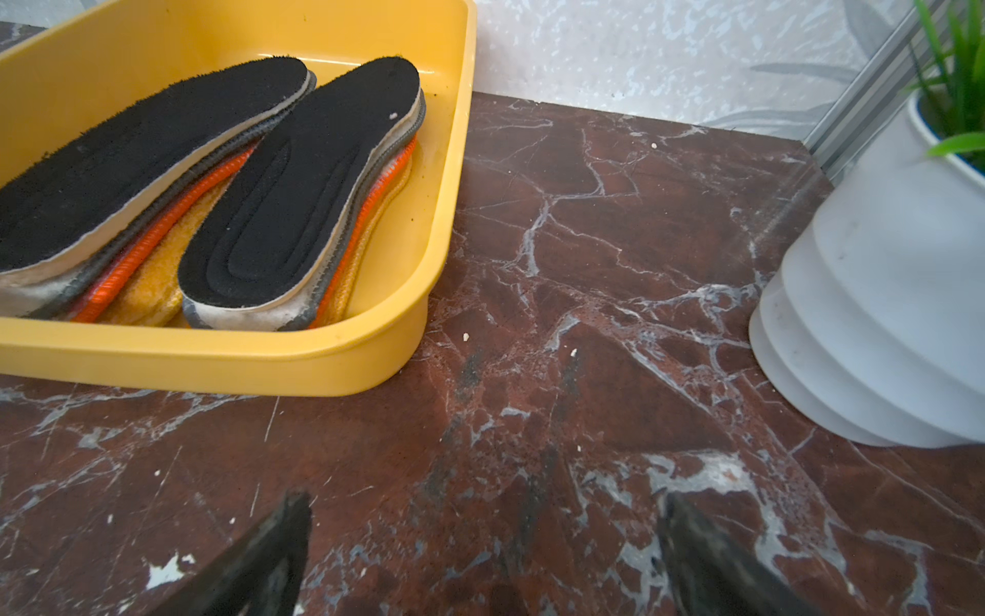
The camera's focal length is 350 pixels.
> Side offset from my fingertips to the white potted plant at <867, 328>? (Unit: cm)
Right by 15.6 cm.
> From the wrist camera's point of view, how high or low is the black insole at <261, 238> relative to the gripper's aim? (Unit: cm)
Up by 4.0 cm.
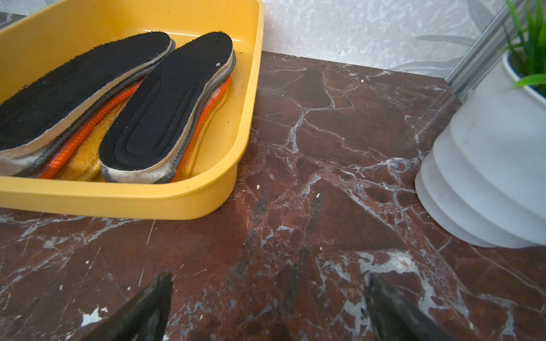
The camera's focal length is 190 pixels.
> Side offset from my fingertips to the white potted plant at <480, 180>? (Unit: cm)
Right by 15.6 cm.
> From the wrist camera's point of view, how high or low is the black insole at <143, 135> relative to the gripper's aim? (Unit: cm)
Up by 3.8 cm.
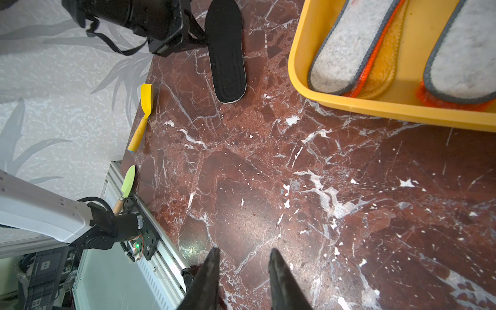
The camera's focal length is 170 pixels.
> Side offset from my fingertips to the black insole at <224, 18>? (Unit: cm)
Left by 4.1 cm.
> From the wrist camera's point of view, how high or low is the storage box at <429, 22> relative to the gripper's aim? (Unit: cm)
Up by 12.6 cm.
